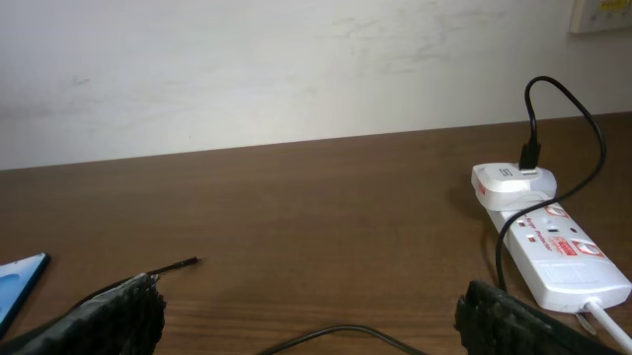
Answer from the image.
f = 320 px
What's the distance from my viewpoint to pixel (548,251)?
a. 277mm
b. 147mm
a
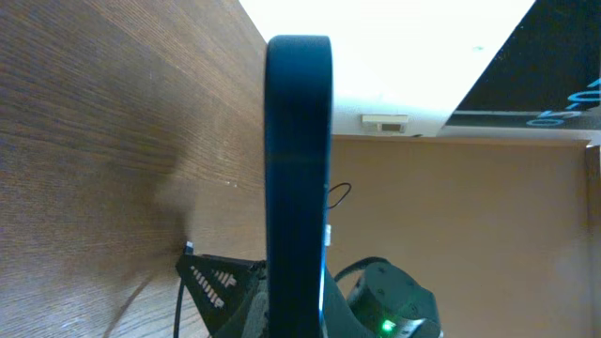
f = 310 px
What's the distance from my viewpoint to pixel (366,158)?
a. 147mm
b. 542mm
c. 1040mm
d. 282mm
c
